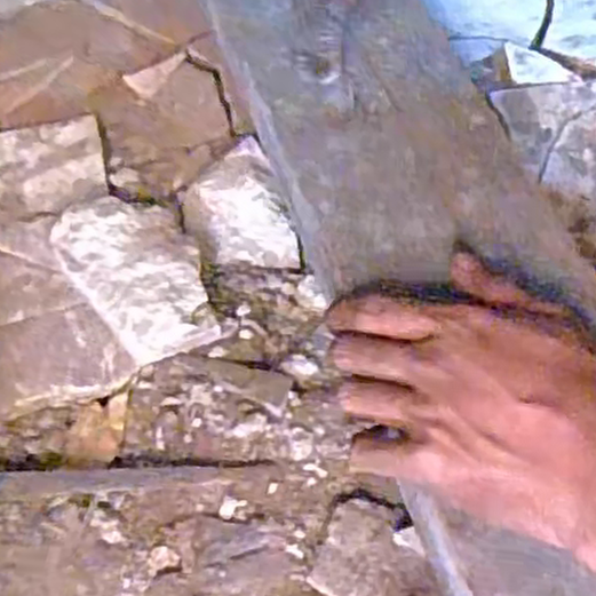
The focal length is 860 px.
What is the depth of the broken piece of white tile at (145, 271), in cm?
47.7
